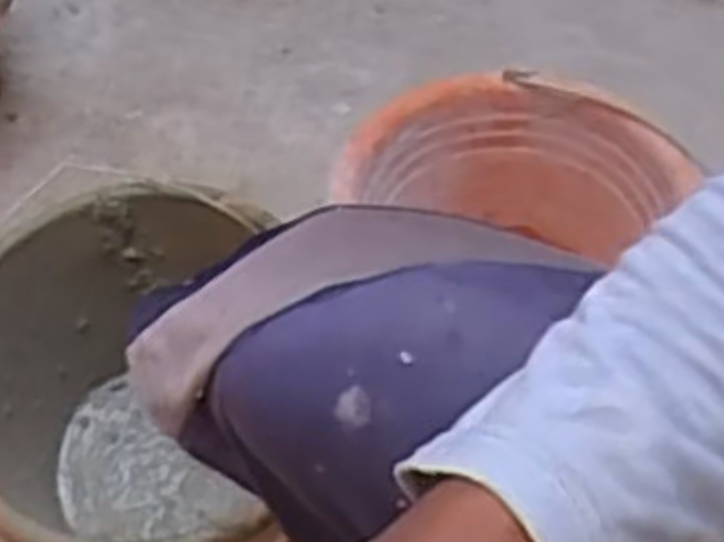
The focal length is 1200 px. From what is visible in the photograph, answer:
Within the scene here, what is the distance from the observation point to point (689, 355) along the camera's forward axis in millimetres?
343

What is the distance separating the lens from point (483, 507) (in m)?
0.31

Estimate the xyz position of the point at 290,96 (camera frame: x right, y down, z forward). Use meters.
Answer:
(-0.069, -0.168, 1.133)

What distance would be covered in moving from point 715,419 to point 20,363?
57.9 centimetres

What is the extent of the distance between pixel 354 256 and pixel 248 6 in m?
0.86

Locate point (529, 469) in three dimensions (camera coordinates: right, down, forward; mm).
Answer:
(42, 50, 318)

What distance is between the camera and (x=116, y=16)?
3.982ft

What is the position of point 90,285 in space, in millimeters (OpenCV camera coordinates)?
(-186, 9, 816)

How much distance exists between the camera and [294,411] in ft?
1.36

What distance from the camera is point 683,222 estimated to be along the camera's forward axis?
0.37m

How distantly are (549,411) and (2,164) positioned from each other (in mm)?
850

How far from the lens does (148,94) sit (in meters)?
1.14

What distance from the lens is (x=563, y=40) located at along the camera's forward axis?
121.3 cm

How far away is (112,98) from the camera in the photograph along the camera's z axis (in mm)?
1133

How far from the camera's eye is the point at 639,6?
123.8 centimetres

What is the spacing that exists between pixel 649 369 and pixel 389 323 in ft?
0.33
